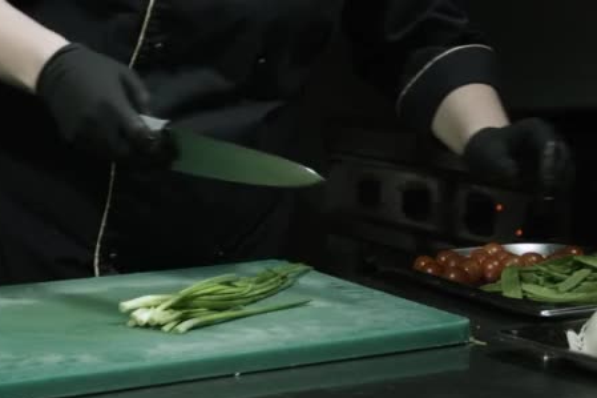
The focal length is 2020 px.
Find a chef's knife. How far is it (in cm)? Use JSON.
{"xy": [232, 160], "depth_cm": 194.0}
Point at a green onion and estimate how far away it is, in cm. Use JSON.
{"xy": [213, 300], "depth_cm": 192.9}
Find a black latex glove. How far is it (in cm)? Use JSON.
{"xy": [100, 107], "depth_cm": 190.2}
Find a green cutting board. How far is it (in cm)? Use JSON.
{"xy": [101, 341], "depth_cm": 184.3}
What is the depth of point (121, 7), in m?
2.16
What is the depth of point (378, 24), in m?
2.39
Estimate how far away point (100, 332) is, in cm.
188.0
